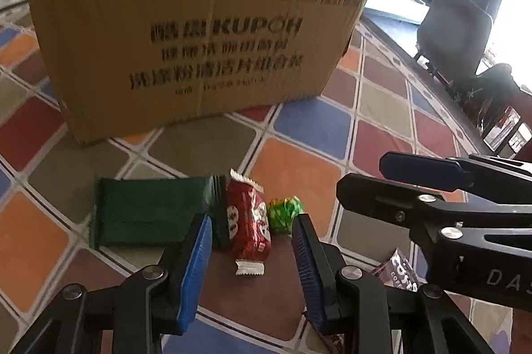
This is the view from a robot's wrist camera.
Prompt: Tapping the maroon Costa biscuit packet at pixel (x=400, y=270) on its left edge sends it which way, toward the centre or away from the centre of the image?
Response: away from the centre

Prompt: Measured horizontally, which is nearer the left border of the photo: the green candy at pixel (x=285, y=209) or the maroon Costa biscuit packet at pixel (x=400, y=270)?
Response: the green candy

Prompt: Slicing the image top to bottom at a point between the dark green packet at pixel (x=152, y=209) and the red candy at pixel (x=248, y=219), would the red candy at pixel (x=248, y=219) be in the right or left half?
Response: right

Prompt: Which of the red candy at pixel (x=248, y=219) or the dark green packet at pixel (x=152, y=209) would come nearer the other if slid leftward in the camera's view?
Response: the red candy

